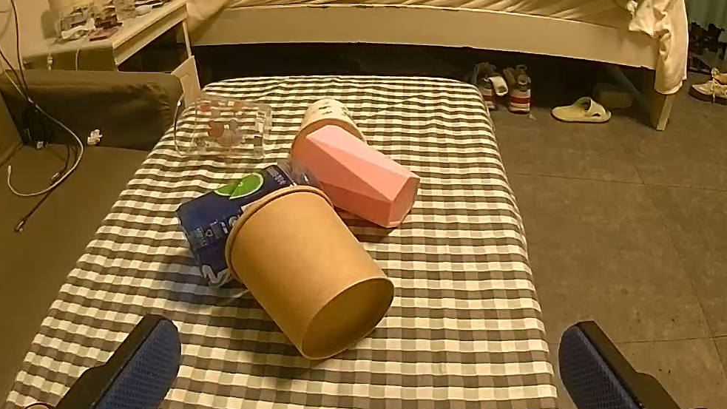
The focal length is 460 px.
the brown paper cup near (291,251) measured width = 7.3 centimeters
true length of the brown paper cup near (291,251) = 11.5 centimeters
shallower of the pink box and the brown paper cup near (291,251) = the brown paper cup
